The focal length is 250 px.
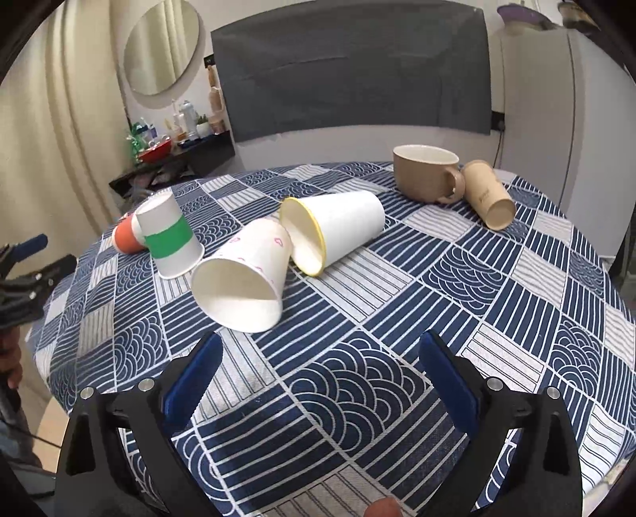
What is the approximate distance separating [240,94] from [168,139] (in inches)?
15.65

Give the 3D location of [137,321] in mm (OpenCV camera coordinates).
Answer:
(-202, 64, 217)

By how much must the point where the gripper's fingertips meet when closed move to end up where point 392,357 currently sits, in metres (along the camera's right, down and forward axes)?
(0.054, 0.030, 0.032)

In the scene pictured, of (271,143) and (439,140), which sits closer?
(439,140)

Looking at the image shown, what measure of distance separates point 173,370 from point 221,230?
0.30 m

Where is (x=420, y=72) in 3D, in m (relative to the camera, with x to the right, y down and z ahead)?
(0.407, -0.748, 0.663)

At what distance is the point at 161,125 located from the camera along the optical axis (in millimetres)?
954

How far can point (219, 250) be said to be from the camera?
17.4 centimetres

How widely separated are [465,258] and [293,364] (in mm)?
201

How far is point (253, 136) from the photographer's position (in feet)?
3.26

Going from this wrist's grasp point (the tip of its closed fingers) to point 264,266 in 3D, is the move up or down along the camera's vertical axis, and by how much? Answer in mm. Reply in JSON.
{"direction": "up", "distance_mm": 35}

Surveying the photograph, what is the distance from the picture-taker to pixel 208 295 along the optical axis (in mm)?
187

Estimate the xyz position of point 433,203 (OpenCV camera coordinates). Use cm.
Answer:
(17.1, -8.9, 32.0)

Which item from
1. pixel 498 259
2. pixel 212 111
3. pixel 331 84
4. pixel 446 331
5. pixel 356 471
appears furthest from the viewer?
pixel 212 111

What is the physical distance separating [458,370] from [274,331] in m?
0.15

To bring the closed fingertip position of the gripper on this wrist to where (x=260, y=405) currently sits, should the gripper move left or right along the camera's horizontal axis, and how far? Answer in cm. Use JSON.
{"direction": "left", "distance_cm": 3.9}

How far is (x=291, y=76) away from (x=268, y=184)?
69.7 cm

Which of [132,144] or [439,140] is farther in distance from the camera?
[132,144]

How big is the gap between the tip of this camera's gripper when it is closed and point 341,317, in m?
0.07

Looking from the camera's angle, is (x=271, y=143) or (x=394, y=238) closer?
(x=394, y=238)

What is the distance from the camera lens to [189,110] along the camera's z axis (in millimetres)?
906

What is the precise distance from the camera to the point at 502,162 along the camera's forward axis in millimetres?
784

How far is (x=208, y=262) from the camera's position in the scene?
161 mm

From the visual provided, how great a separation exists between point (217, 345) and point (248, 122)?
112.2 centimetres

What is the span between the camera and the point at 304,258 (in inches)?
9.74

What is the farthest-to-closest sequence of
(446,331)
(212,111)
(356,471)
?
(212,111) → (446,331) → (356,471)

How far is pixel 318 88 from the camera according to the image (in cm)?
79.9
